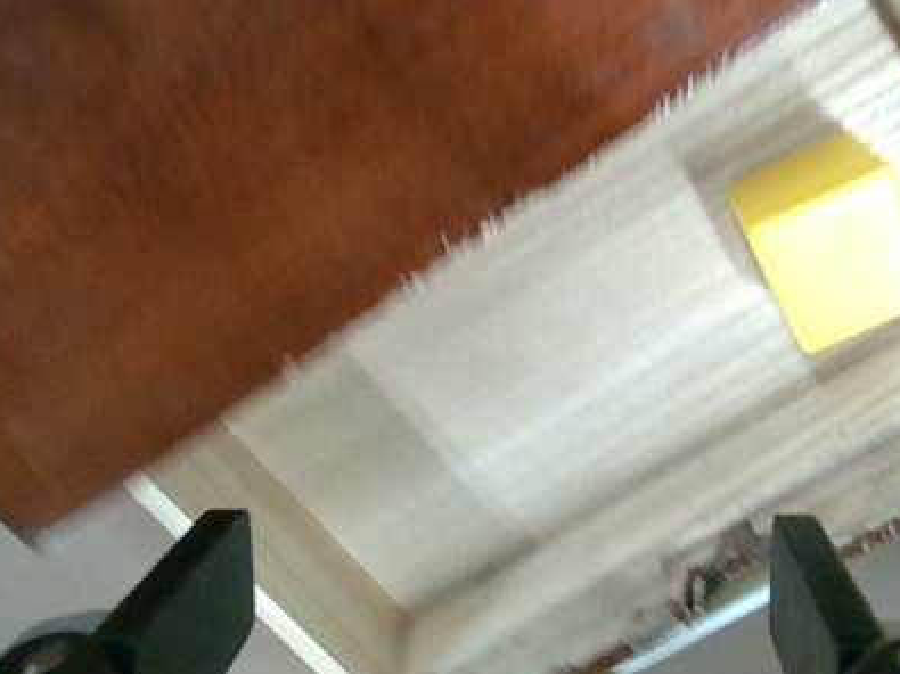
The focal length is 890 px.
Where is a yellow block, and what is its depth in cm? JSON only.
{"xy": [825, 217], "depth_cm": 27.7}
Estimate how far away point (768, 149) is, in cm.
32.4
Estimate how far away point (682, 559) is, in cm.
32.3
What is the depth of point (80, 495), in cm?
26.6
